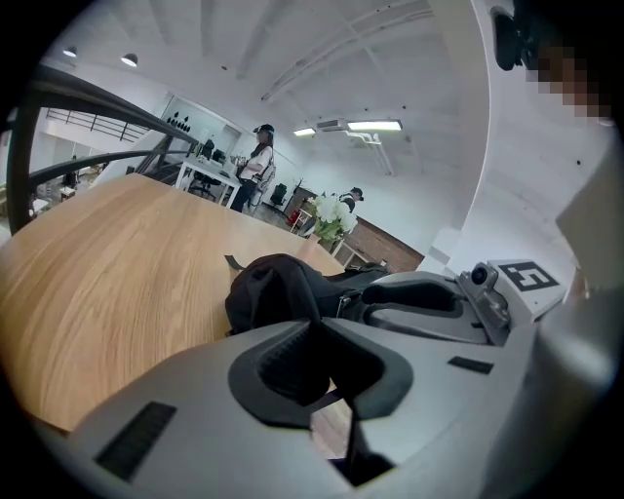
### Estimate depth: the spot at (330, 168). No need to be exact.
15 feet

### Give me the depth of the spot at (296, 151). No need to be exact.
16 feet

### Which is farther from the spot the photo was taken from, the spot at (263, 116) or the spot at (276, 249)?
the spot at (263, 116)

